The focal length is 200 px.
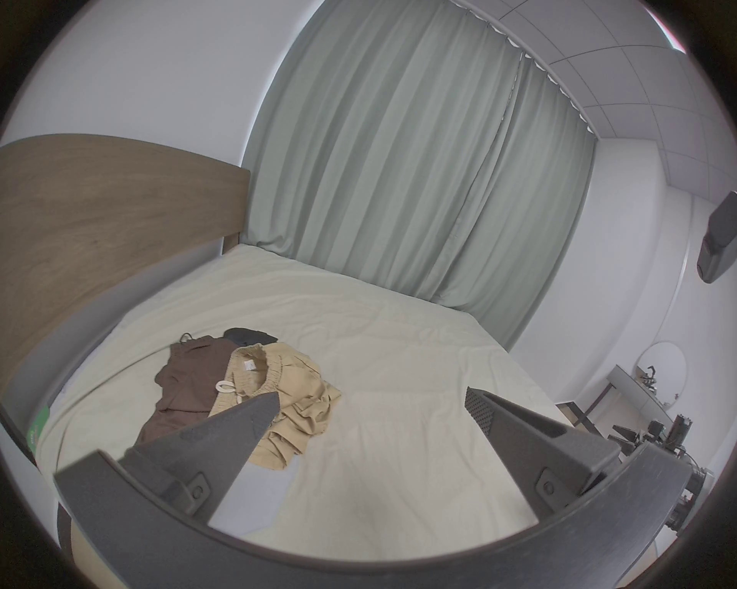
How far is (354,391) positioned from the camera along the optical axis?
1.724ft

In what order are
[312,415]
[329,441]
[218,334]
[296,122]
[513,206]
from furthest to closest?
[513,206], [296,122], [218,334], [329,441], [312,415]

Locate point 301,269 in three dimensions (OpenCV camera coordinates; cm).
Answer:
(-41.0, -15.8, 119.0)

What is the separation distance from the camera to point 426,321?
119.2 cm

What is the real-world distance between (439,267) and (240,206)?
4.661 feet

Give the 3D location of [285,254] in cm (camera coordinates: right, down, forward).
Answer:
(-56.6, -27.7, 128.6)

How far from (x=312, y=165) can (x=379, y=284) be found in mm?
939

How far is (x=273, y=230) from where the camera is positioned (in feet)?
3.887

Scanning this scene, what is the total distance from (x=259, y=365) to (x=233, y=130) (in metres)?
1.169

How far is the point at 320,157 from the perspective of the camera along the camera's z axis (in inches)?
41.83

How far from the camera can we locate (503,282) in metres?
1.571

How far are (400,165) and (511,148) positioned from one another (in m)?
0.923

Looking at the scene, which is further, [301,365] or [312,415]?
[301,365]

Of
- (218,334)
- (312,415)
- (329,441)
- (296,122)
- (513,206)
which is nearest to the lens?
(312,415)

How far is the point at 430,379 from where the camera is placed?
0.689 metres

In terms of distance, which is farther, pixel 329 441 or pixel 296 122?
pixel 296 122

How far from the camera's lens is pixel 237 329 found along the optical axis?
0.494m

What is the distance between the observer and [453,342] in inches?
41.36

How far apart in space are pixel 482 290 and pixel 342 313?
1.328m

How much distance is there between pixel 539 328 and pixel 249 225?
105.65 inches

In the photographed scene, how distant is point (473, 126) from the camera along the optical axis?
1.030 m

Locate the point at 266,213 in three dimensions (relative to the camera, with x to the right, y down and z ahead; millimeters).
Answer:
(-636, -513, 1115)

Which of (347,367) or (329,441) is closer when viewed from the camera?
(329,441)
